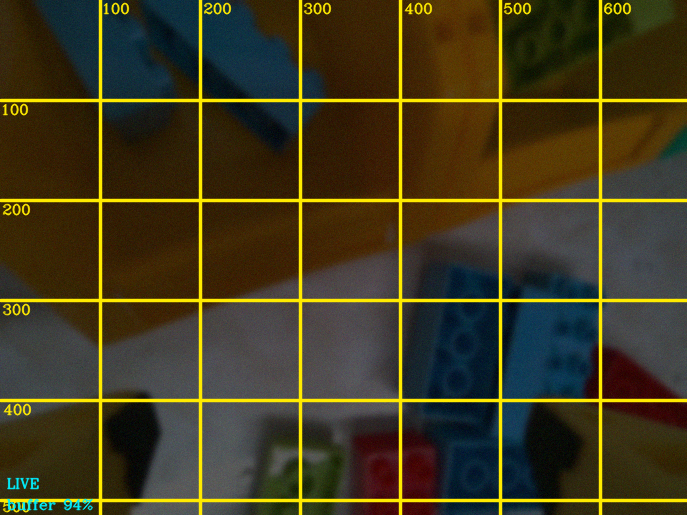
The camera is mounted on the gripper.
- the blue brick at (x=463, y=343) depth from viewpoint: 7.1 in.
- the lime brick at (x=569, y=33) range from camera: 6.4 in.
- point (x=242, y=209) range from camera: 6.7 in.
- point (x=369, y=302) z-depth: 7.4 in.
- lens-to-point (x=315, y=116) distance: 7.0 in.
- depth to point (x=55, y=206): 4.3 in.
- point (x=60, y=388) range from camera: 6.1 in.
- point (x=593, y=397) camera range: 7.8 in.
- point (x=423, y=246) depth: 7.7 in.
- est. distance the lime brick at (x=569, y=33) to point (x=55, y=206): 7.4 in.
